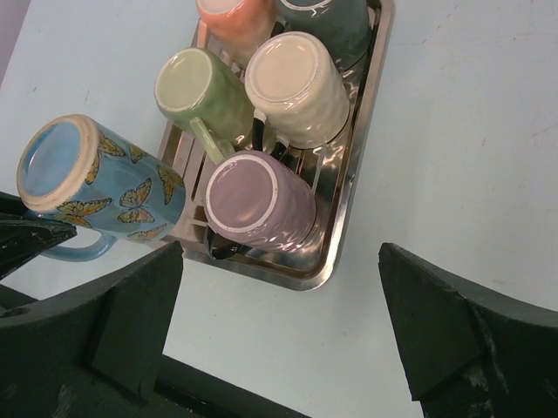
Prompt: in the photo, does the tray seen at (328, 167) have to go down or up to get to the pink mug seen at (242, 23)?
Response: up

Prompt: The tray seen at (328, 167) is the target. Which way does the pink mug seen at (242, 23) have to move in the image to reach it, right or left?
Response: right

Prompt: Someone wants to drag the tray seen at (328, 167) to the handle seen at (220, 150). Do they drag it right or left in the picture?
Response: left

